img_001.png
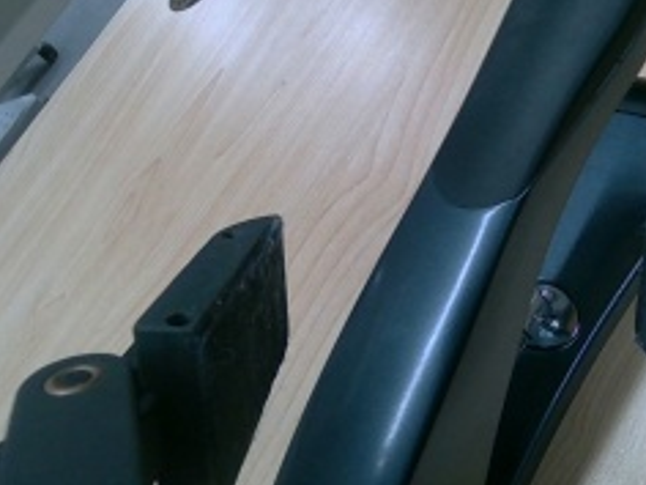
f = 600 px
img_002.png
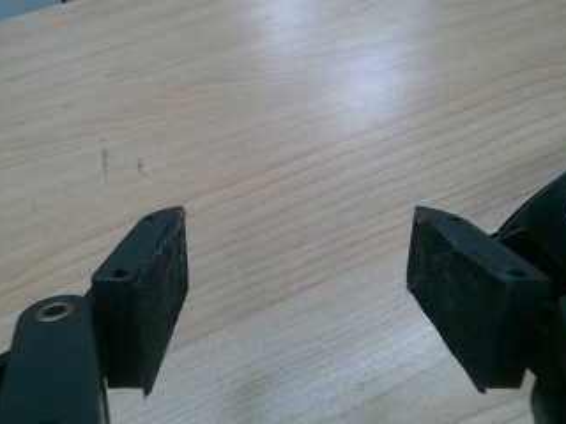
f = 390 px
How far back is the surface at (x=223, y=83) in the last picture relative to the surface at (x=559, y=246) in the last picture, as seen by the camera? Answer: 14.8cm behind.
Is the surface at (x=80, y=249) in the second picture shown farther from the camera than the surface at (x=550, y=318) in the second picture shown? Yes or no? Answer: Yes.
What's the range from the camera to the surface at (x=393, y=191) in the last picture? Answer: 20.0cm or so.
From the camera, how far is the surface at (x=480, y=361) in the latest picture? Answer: The depth is 7.7cm.
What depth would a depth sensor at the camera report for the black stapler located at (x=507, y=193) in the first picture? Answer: That's 13.2cm.
